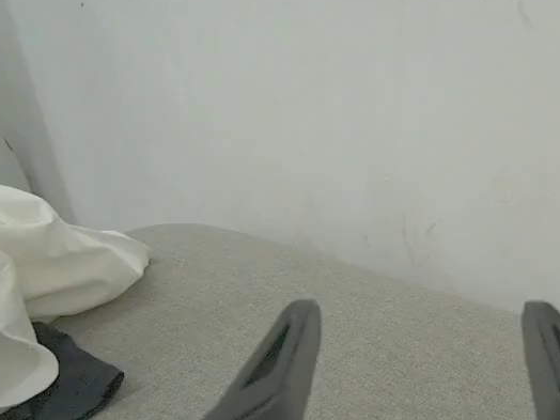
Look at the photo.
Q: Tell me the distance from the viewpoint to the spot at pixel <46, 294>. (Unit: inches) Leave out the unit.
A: 17
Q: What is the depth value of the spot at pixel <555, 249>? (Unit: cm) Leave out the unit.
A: 49
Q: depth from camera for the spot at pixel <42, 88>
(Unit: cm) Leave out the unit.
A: 103
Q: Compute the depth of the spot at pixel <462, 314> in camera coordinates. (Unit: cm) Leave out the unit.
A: 41
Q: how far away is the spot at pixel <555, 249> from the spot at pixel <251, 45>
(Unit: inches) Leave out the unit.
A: 17
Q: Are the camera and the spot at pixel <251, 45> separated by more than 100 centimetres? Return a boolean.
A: False
